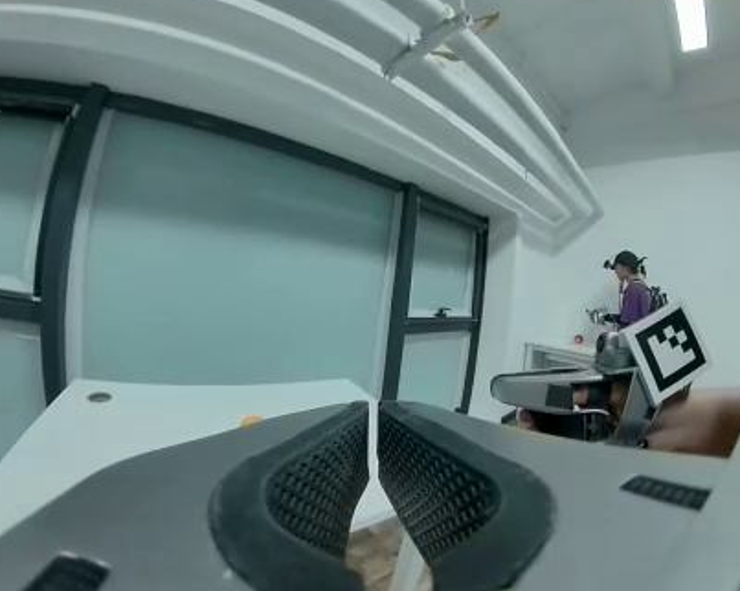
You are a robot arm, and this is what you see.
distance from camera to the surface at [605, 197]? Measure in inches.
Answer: 84.9
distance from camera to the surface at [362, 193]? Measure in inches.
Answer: 60.8
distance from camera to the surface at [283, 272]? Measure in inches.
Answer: 52.3
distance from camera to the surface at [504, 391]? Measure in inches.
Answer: 9.8
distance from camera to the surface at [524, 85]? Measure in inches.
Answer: 72.8
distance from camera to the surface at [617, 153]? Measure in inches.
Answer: 78.7
